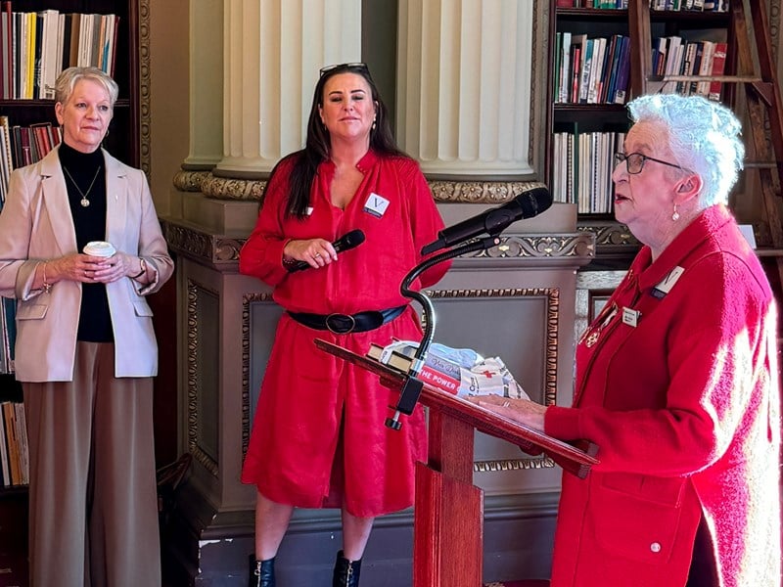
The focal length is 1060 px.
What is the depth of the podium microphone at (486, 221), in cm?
187.0
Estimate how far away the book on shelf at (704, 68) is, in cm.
453.1
